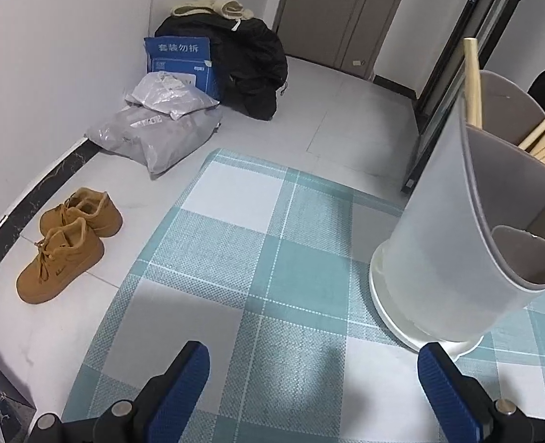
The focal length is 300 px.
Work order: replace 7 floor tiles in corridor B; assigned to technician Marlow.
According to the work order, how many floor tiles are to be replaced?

7 floor tiles.

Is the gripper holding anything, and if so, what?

The gripper does not appear to be holding anything.

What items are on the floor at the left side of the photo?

They are a pair of brown shoes.

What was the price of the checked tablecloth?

The photo cannot show that.

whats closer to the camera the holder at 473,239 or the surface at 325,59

the holder at 473,239

